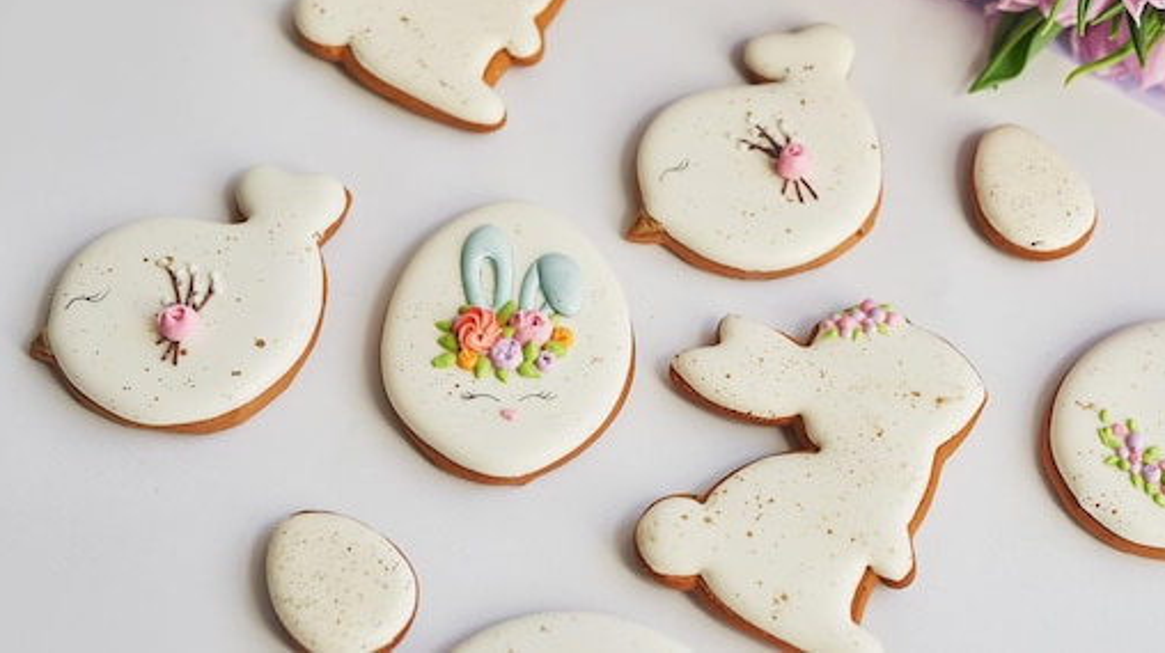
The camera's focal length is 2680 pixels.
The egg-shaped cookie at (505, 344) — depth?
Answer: 0.69 m.
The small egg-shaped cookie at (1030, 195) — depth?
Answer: 0.73 m.
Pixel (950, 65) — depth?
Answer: 0.77 m.
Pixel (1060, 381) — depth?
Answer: 0.71 m.
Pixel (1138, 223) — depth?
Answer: 0.75 m.
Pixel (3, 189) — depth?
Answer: 0.70 m.
